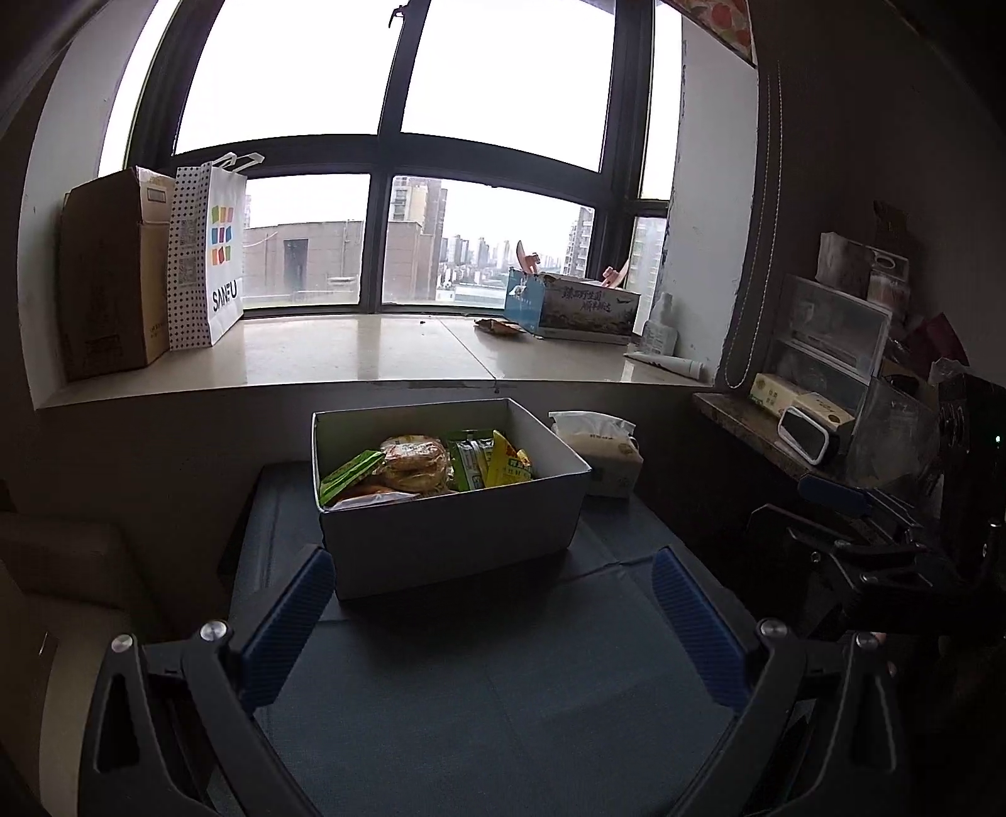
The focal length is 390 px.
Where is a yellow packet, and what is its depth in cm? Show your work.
Location: (508, 464)
Endpoints: (489, 458), (530, 464)
Span in the image = sqrt((530 - 489)**2 + (464 - 458)**2) = 41 px
Real span ~ 5.1 cm
Distance = focal length * real span / span in the image = 390 * 5.1 / 41 = 48.5 cm
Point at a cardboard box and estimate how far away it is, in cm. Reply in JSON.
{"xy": [414, 543], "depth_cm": 35.9}
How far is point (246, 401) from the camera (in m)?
0.49
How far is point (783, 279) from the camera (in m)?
0.72
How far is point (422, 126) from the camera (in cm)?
80.7
